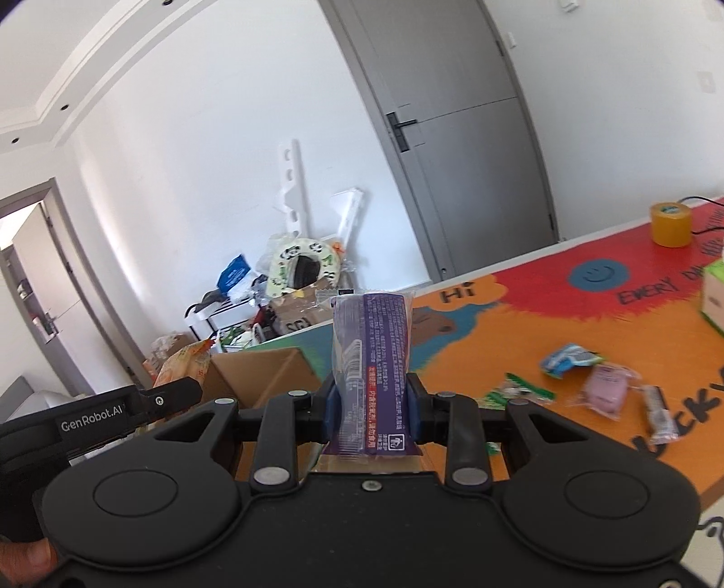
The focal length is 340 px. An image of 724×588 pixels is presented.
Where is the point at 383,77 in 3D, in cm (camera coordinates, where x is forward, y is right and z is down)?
(152.9, 6.1, -118.0)

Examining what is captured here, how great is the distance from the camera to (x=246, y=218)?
1.922 m

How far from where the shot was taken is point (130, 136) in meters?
1.689

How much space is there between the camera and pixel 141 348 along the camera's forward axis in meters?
2.334

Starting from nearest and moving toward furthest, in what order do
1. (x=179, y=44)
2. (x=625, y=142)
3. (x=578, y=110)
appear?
1. (x=625, y=142)
2. (x=578, y=110)
3. (x=179, y=44)

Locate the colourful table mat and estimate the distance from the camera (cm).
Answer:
[565,326], 34.0 cm

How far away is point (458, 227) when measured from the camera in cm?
187.2

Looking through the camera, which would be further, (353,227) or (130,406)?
(353,227)

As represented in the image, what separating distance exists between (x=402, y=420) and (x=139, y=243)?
8.633 ft

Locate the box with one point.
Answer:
(267, 370)

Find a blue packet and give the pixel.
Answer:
(567, 359)

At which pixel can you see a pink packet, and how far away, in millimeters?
(607, 393), 215 millimeters

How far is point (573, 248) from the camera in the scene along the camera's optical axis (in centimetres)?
47.9

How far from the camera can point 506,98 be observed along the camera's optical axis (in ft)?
4.980

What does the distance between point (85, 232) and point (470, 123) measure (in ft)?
9.334

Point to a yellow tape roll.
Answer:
(670, 223)

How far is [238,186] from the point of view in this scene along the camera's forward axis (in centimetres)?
183.9

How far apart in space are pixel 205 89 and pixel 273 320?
1.521 meters

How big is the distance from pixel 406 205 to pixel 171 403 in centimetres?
181.1

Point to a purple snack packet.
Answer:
(373, 362)

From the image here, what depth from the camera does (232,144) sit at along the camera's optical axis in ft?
5.662

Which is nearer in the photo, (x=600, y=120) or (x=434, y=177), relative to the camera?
(x=600, y=120)

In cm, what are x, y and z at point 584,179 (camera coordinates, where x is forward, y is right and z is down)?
(124.1, 96.3, -54.1)
